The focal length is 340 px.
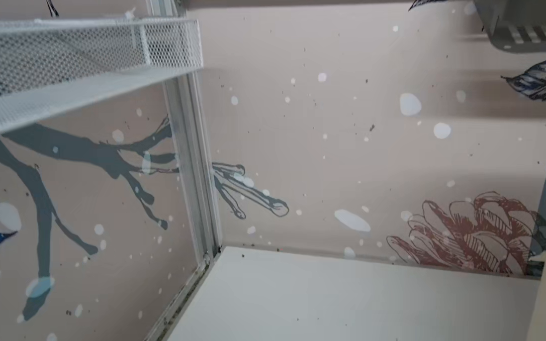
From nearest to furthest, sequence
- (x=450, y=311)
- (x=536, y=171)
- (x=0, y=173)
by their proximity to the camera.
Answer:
(x=0, y=173) → (x=450, y=311) → (x=536, y=171)

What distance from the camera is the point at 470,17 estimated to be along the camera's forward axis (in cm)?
43.7

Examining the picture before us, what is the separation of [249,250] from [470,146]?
393 mm

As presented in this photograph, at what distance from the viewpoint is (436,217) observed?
1.777 ft

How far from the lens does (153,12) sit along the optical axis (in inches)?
19.68

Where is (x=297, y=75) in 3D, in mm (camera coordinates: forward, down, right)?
(522, -135, 40)

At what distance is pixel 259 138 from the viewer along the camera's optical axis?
576 mm

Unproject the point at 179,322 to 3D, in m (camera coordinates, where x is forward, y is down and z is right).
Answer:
(0.474, 0.200, -0.130)

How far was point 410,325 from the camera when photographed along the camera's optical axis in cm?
43.3

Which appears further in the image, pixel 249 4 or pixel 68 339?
pixel 249 4

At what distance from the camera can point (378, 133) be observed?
0.522 meters

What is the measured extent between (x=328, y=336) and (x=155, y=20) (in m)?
0.424

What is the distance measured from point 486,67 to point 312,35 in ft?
0.791

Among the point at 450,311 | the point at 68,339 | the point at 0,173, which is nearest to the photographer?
the point at 0,173

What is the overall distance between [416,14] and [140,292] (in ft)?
1.747

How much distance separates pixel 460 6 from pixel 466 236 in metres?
0.326

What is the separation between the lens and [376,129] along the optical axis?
521 mm

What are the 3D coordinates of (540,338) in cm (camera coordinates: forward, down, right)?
(20.8, 10.3, 17.5)

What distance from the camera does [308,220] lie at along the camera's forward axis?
60.6 centimetres

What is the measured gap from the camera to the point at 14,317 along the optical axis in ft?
1.090

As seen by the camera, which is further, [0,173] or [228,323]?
[228,323]

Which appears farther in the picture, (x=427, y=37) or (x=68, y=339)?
(x=427, y=37)

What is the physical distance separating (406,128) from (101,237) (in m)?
0.445
